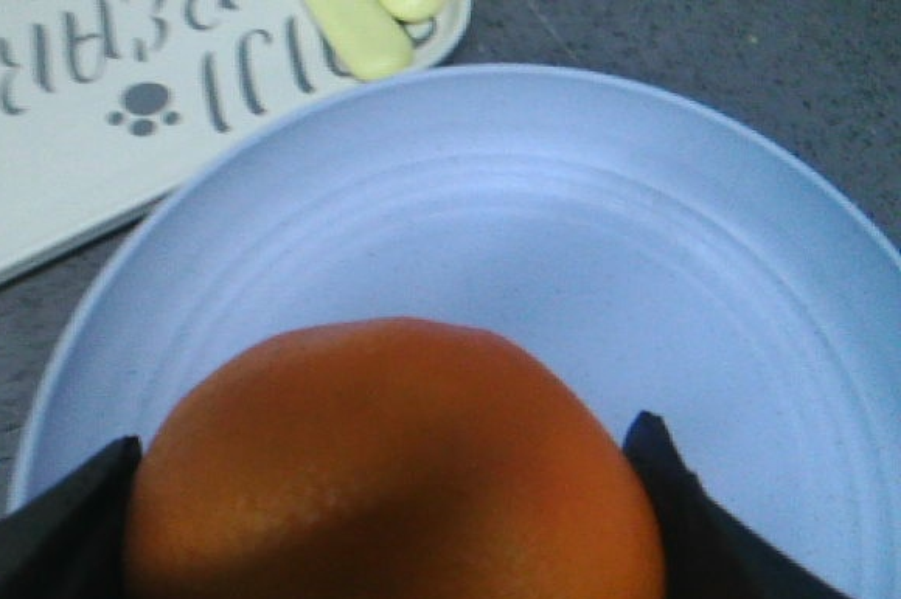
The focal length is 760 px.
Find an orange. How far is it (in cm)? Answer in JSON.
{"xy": [392, 543], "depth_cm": 8.0}
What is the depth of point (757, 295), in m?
0.216
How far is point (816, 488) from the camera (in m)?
0.204
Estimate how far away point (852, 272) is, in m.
0.206
